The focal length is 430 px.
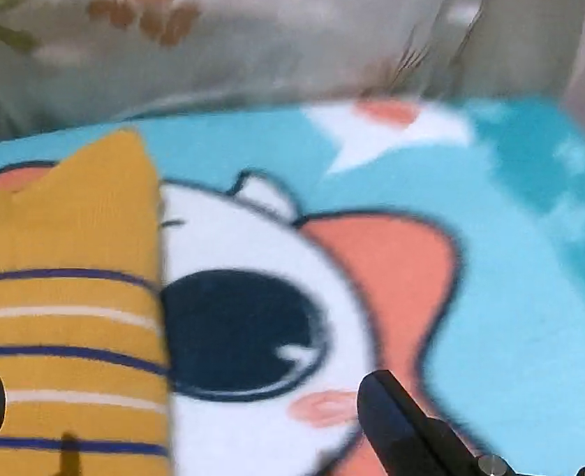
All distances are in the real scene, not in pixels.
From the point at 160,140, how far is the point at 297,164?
0.385ft

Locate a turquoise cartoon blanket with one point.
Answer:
(558, 346)

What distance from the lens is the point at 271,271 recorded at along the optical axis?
27.5 centimetres

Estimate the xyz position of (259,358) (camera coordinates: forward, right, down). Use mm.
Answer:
(237, -17, 68)

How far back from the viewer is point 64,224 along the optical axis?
0.216m

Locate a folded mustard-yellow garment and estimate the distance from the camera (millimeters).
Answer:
[21,366], 155 millimeters

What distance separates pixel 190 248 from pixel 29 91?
0.214 meters

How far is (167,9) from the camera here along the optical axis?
27.4cm

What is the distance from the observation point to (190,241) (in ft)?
0.930

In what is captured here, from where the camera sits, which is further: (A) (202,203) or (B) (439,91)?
(B) (439,91)

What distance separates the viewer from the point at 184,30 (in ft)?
0.966

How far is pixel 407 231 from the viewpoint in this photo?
1.006 feet

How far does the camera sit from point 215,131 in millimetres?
356

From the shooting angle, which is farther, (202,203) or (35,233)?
(202,203)

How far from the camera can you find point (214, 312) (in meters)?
0.252

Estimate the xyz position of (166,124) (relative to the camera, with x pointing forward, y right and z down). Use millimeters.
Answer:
(358, -108, -101)

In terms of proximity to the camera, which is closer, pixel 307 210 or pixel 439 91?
pixel 307 210

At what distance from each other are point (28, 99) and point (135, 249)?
0.226m

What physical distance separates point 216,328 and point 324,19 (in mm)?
249
